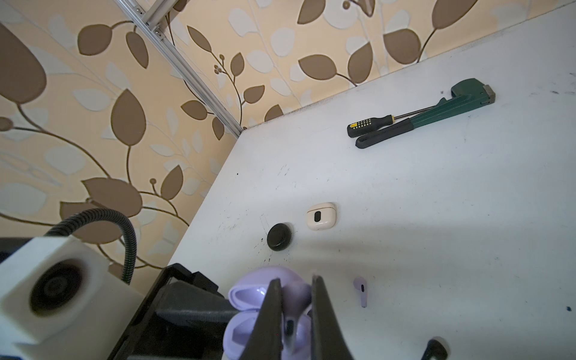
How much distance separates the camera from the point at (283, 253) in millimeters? 370mm
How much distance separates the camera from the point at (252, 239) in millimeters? 432mm
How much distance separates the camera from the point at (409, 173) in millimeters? 333mm
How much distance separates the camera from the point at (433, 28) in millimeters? 468mm
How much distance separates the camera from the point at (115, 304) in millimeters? 128mm
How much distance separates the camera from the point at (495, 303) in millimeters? 201mm
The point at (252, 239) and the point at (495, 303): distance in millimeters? 370mm
